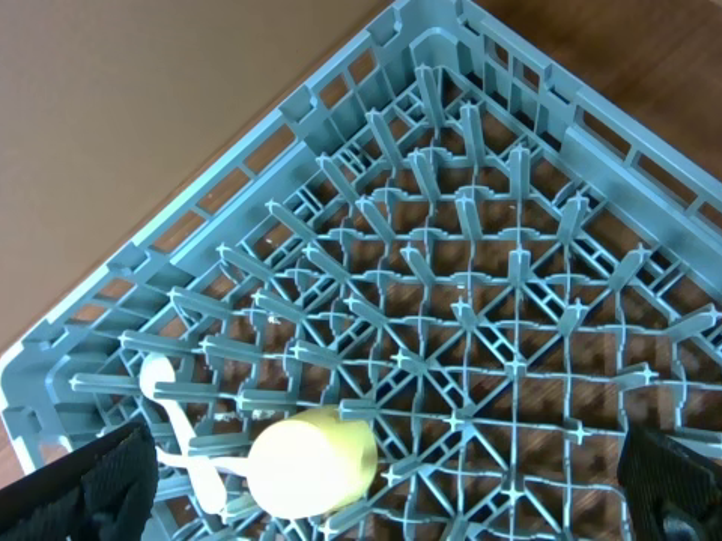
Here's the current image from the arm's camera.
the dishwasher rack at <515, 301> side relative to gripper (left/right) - Right.
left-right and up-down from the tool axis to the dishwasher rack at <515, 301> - Right by 97 mm, down by 109 mm.
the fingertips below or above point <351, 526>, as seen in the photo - Above.
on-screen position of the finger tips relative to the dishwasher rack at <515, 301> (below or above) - Below.
